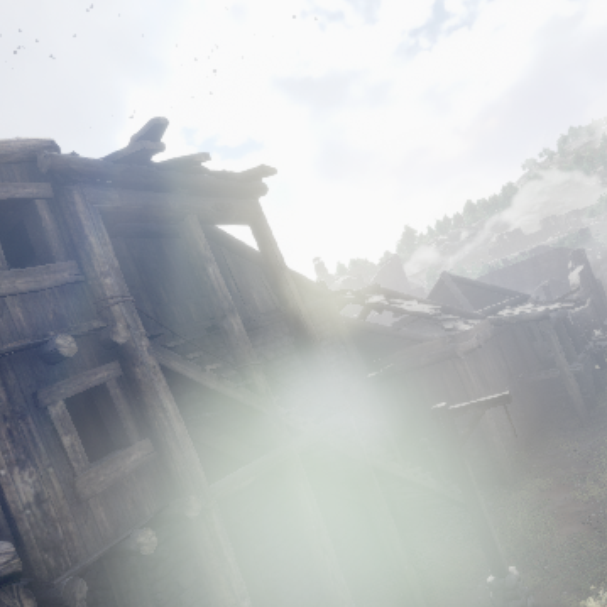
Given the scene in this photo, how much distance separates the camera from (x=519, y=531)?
13.7m

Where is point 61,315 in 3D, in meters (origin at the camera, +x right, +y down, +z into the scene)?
(-3.38, 0.20, 7.85)

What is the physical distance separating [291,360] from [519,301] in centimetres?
1591

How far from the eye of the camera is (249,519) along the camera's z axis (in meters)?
11.5

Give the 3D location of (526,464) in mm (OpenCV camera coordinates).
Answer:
(8187, 5911, 18942)

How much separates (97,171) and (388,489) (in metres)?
10.5

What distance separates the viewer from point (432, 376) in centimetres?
1927

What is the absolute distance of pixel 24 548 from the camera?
634 centimetres

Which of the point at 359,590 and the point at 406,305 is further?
the point at 406,305

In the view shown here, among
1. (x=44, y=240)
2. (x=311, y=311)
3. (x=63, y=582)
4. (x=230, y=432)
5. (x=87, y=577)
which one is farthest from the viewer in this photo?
(x=311, y=311)

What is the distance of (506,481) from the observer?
17.7 meters

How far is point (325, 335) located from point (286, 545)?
6.53m

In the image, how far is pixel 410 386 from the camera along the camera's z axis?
19.7 metres

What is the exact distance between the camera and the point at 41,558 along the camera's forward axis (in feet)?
20.5

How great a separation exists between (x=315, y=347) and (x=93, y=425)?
4902 millimetres

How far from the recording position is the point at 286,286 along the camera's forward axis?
12.1m

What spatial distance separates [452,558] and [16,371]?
12.1 meters

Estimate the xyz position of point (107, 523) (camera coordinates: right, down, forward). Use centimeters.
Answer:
(-254, 289, 702)

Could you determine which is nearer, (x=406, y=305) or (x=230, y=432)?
(x=230, y=432)

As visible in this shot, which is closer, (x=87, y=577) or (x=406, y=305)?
(x=87, y=577)

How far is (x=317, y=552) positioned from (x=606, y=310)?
43281 millimetres

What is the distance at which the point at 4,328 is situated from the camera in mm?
7109

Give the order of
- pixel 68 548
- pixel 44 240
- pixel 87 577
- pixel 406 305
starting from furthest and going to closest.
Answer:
1. pixel 406 305
2. pixel 87 577
3. pixel 44 240
4. pixel 68 548
